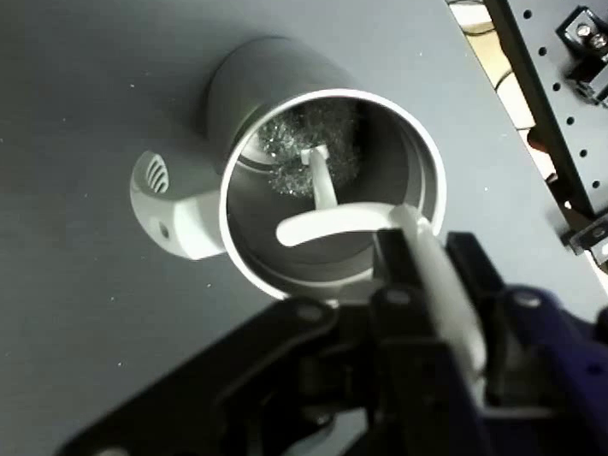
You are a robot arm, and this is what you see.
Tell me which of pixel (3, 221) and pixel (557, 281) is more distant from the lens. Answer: pixel (557, 281)
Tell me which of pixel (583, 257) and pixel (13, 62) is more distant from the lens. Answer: pixel (583, 257)
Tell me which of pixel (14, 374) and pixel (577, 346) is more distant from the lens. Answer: pixel (14, 374)
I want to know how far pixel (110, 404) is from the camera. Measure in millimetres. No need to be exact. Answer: 509
